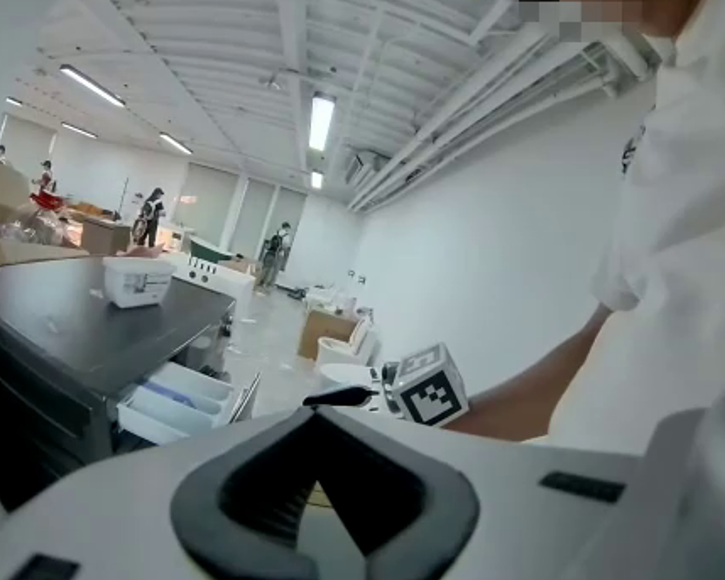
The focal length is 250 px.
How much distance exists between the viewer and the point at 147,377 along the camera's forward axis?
28.0 cm

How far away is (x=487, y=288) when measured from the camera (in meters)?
1.57

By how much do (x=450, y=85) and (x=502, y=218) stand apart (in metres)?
1.08

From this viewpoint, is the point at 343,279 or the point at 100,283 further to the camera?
the point at 343,279

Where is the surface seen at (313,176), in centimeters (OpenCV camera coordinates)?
(-75.0, -184.2, 383.9)

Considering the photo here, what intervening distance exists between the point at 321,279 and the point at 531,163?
3626 mm

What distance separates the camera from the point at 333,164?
12.101ft

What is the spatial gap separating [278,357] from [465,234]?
7.640 ft

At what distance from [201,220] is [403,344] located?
154.21 inches

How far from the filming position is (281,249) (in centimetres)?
425.0

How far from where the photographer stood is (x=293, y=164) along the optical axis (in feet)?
13.14

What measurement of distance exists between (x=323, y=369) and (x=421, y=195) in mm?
2229

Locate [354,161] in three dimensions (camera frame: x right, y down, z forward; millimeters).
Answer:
(-72, -1796, 3338)

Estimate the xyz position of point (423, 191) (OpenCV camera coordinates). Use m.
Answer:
(0.740, -1.139, 2.909)

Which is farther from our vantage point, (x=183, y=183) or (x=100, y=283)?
(x=183, y=183)

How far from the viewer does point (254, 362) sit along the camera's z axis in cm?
249.2

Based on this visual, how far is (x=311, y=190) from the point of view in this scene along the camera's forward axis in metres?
4.25

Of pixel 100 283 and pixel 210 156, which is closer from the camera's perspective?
pixel 100 283

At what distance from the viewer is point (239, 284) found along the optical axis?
3168 millimetres

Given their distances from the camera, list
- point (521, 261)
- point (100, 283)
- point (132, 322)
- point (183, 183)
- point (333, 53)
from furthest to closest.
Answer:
point (183, 183) → point (333, 53) → point (521, 261) → point (100, 283) → point (132, 322)

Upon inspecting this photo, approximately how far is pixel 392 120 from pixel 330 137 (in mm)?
932

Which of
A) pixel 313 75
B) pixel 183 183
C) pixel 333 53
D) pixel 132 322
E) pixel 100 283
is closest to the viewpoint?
pixel 132 322

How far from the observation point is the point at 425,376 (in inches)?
10.32
